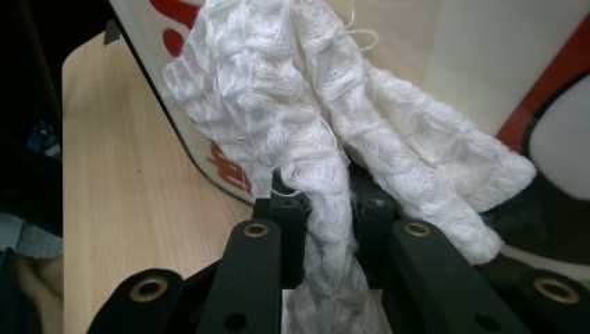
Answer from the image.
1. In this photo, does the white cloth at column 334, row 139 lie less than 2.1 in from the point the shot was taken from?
No.
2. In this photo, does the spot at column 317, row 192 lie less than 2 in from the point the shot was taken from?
No.
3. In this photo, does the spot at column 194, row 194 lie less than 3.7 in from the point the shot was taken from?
No.
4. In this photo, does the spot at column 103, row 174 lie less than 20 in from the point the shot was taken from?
Yes.
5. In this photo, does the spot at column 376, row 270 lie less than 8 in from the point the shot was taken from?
Yes.
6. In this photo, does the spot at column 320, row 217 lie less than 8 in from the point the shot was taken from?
Yes.
